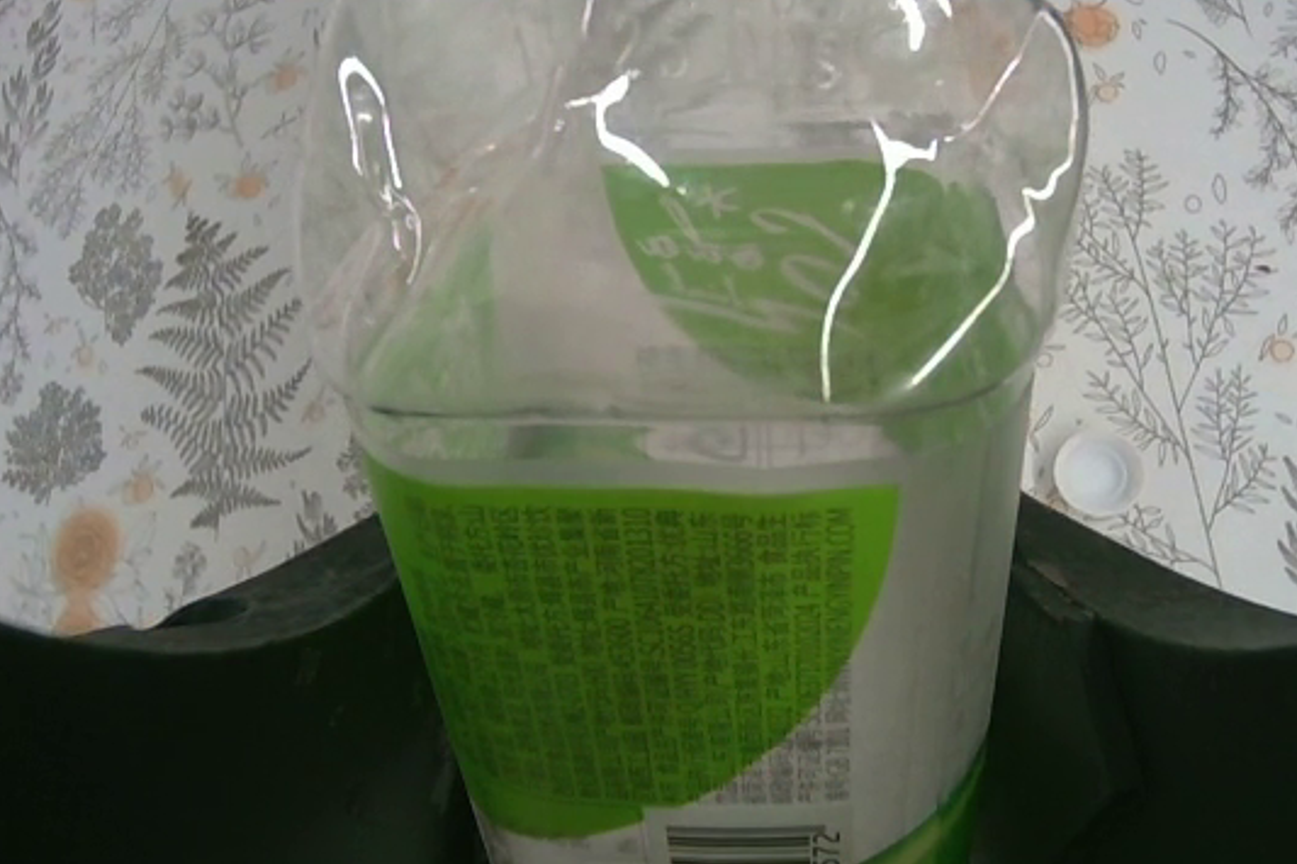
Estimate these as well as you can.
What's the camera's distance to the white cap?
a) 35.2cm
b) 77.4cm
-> a
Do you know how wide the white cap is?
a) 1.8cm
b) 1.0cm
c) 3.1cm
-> c
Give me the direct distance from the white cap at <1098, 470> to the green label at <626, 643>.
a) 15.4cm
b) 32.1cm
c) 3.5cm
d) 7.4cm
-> b
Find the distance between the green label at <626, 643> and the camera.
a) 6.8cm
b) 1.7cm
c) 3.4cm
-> a
